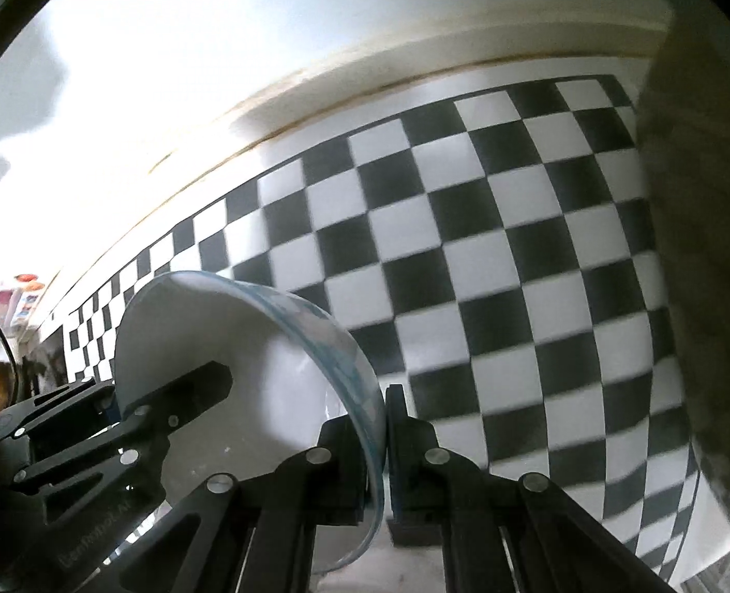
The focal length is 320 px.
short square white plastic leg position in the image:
short square white plastic leg not found
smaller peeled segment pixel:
no smaller peeled segment visible
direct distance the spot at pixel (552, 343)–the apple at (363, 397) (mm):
not found
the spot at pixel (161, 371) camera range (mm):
139
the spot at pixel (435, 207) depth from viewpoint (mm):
226
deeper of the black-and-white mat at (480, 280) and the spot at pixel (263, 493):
black-and-white mat at (480, 280)
